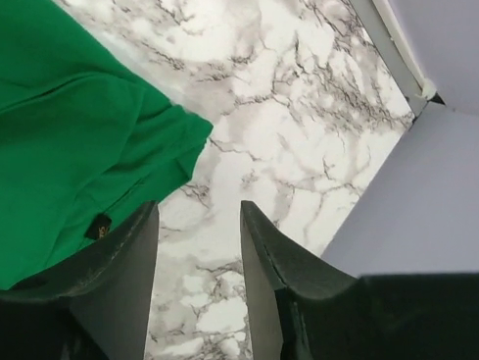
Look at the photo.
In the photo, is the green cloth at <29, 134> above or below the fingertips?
above

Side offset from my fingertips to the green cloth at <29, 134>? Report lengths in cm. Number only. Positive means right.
-9.1

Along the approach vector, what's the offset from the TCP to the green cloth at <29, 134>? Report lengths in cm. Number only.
6.0

